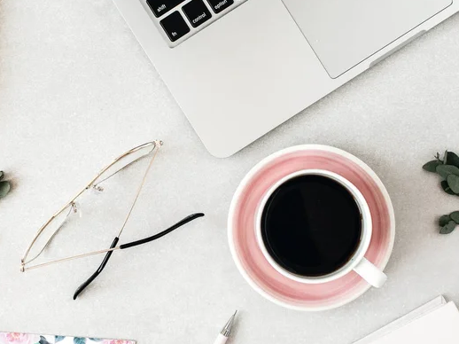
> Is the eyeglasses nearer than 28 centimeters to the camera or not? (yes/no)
no
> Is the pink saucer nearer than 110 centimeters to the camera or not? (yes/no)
yes
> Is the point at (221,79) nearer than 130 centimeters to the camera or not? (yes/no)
yes
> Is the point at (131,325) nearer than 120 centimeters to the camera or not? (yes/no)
yes
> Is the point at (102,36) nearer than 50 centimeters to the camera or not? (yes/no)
no
